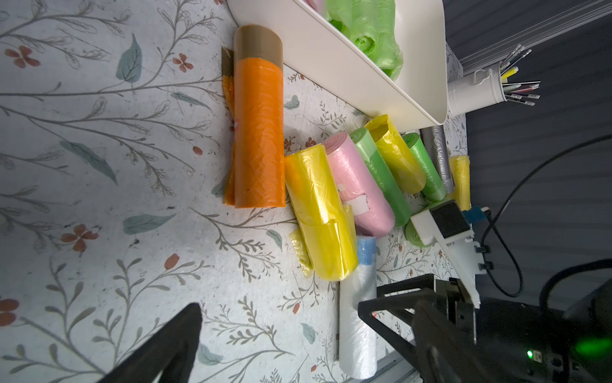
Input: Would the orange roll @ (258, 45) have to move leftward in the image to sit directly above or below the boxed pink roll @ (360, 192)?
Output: no
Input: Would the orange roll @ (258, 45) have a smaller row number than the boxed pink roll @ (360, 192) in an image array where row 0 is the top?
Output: yes
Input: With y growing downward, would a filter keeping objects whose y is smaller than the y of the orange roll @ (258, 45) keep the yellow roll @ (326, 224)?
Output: no
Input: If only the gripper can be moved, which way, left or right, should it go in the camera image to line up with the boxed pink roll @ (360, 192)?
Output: right
